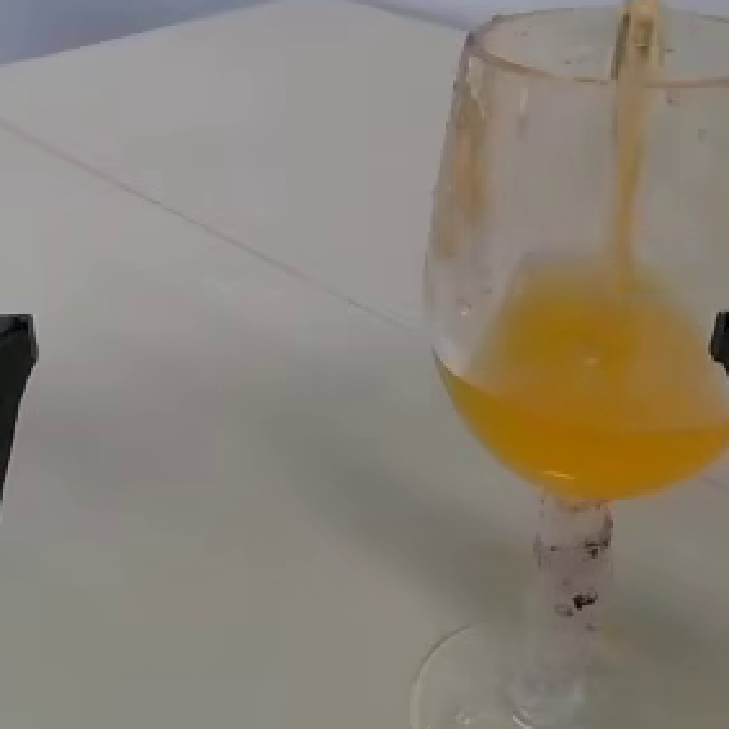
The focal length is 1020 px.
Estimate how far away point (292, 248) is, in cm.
49.2
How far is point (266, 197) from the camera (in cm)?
54.7
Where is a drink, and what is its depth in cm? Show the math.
Position in the image: (591, 387)
Opposite edges: (505, 298), (684, 476)
Apparent size = √((684 - 505)² + (476 - 298)²) = 252 px
True size ≈ 4.4 cm
Depth = focal length · true size / apparent size = 1020 · 4.4 / 252 = 17.8 cm
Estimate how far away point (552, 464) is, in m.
0.184
